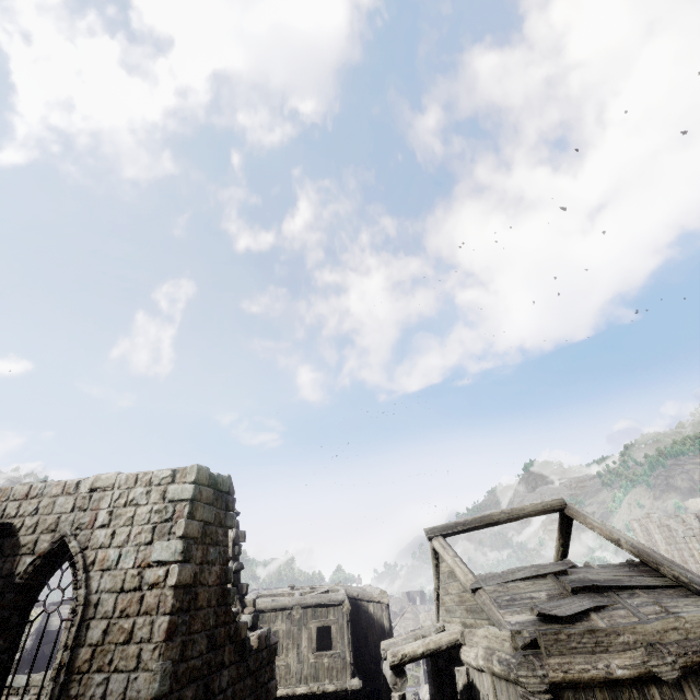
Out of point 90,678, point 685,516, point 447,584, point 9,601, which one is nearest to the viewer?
point 90,678

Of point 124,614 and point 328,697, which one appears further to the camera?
point 328,697

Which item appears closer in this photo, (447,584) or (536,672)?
(536,672)

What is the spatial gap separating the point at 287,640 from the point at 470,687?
8.95 m

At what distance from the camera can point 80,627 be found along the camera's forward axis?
23.0 ft

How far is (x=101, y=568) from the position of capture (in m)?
7.56

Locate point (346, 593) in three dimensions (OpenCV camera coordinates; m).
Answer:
(-0.20, 12.73, 18.31)

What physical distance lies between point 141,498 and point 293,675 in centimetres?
1237

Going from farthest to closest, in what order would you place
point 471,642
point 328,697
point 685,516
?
point 685,516 → point 328,697 → point 471,642

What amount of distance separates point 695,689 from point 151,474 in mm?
11842

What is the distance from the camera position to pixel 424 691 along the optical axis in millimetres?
33312

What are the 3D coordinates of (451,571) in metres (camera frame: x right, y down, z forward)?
(3.18, 6.97, 11.02)

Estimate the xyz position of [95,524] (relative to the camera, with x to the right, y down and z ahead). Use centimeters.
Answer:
(-587, 403, 809)

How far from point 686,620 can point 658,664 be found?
46.9 inches

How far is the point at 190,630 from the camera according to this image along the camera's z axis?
7352mm

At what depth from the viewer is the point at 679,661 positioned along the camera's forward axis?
21.9 feet

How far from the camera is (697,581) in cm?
793

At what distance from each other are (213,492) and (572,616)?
859 cm

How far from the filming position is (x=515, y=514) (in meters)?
12.3

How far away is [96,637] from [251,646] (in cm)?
435

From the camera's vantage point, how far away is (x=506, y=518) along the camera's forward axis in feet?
40.2

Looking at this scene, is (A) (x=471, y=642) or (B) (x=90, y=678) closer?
(B) (x=90, y=678)

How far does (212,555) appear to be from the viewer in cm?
848
